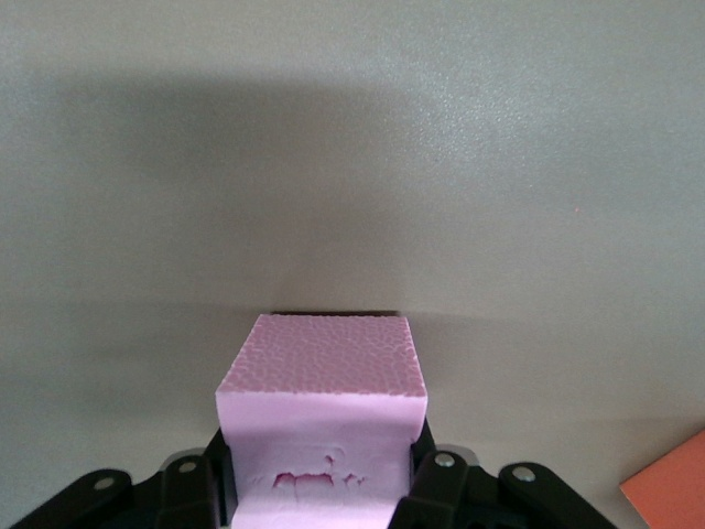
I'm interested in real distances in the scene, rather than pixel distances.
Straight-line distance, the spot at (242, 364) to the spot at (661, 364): 187 mm.
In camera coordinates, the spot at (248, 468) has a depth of 126 mm.
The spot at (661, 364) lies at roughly 194 mm from the camera.
